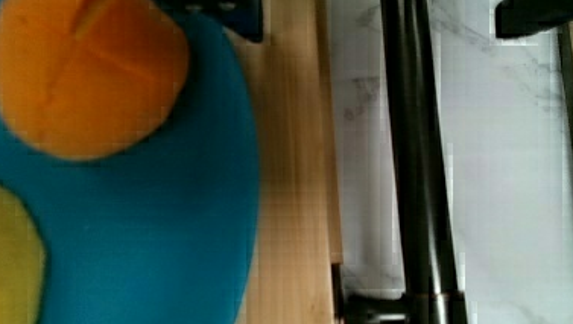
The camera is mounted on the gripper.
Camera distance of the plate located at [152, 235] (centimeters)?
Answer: About 16.6 cm.
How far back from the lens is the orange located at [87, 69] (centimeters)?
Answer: Somewhere near 12.7 cm.
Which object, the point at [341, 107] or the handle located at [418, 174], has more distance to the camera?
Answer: The point at [341, 107] is further away.
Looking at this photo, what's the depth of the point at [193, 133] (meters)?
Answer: About 0.164 m from the camera.
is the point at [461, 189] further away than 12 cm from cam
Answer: yes
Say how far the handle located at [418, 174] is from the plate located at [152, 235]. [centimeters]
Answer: roughly 11.3 cm
